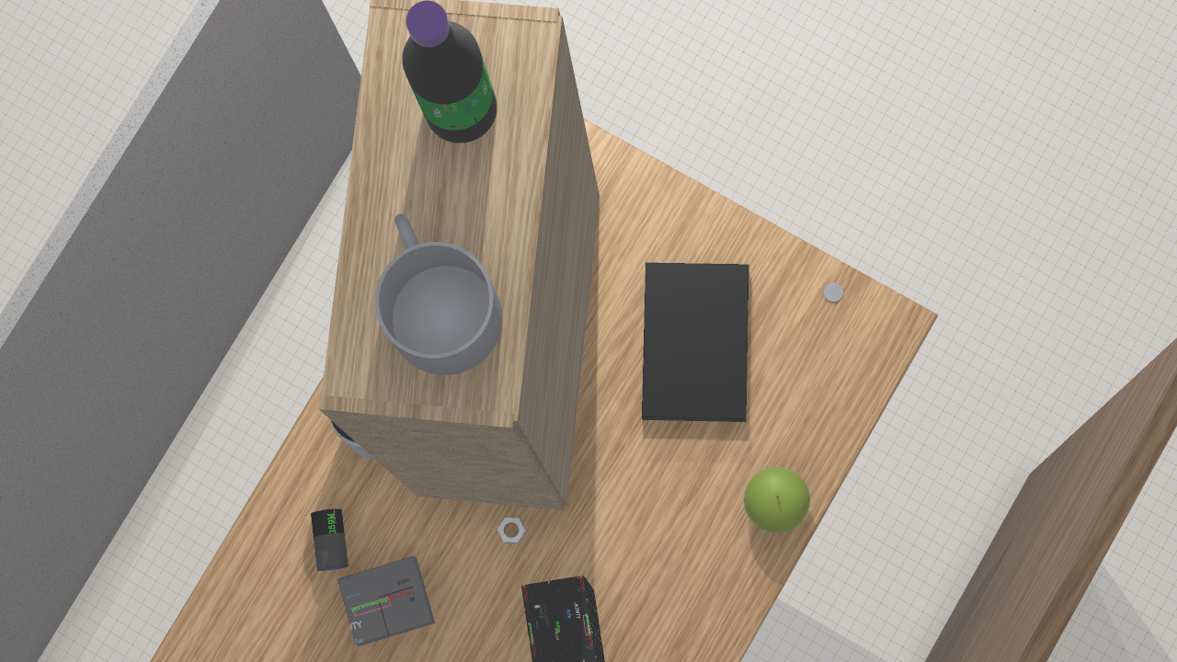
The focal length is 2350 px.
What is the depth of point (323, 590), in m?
2.49
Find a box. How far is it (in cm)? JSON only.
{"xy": [385, 600], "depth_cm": 245.5}
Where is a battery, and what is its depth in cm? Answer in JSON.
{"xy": [329, 540], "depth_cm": 246.7}
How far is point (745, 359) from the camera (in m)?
2.49
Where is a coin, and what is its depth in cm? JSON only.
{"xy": [833, 291], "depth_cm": 251.7}
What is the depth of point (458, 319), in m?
1.89
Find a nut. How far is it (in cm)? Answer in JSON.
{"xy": [510, 521], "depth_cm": 247.9}
